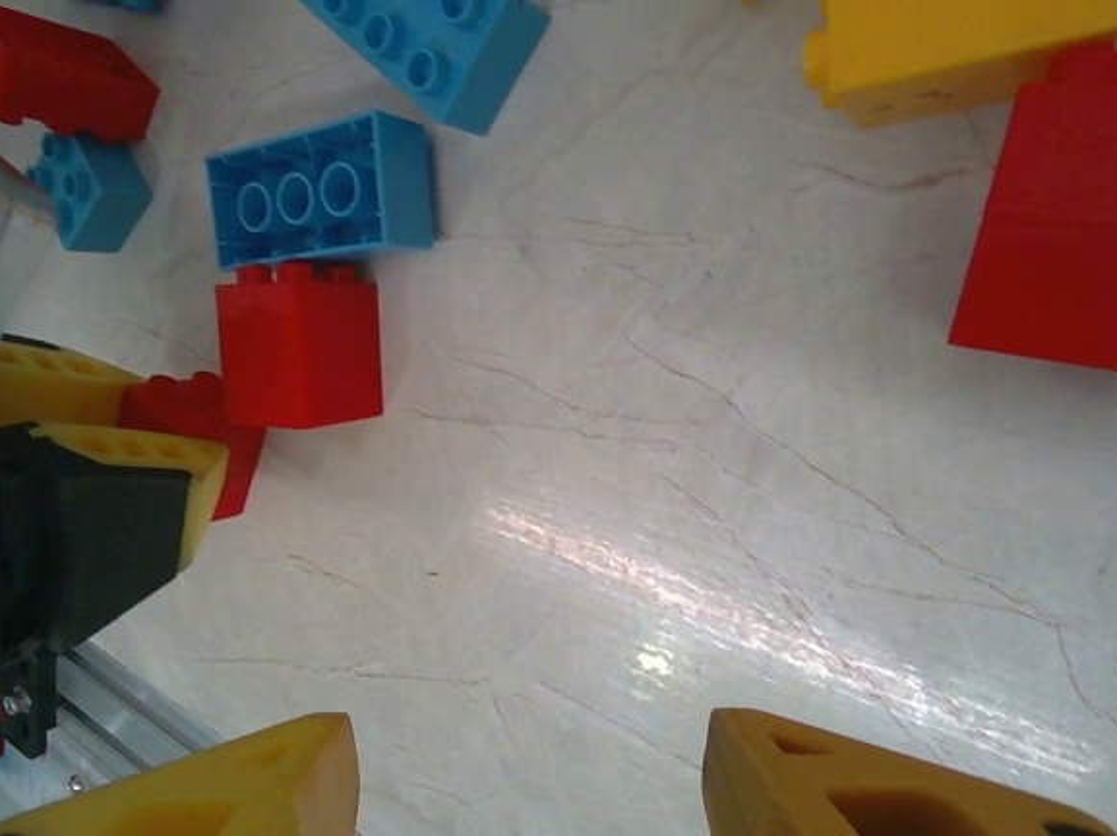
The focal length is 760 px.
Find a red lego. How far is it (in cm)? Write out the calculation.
Location: (297, 345)
Opposite edges: (295, 263), (304, 428)
Apparent size = sqrt((304 - 295)**2 + (428 - 263)**2) = 165 px
Real size ~ 4.3 cm
Depth = focal length * real size / apparent size = 760 * 4.3 / 165 = 19.8 cm
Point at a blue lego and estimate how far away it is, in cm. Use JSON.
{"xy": [322, 188], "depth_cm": 19.3}
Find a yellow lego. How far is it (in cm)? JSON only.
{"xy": [961, 49], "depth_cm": 11.2}
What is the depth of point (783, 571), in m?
0.172
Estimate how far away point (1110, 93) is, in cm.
10.5
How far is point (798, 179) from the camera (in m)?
0.156
